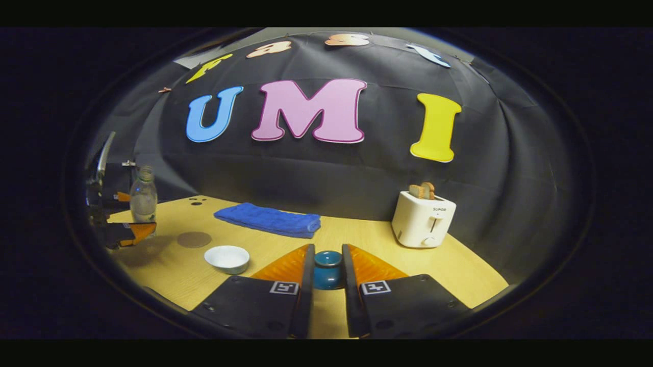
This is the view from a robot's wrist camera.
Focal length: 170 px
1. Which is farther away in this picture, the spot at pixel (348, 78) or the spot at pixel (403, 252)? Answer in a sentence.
The farther one is the spot at pixel (348, 78).
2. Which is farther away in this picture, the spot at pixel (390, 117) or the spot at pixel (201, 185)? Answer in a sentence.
The farther one is the spot at pixel (201, 185).
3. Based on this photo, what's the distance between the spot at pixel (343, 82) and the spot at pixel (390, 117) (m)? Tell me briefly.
0.228 meters or so.
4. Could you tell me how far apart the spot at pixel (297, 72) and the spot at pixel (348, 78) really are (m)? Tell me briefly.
About 0.215 meters.
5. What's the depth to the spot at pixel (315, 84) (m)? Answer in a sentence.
It's 0.496 meters away.
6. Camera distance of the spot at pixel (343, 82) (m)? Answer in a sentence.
It's roughly 0.480 meters from the lens.
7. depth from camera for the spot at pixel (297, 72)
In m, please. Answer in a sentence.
Its depth is about 0.500 meters.
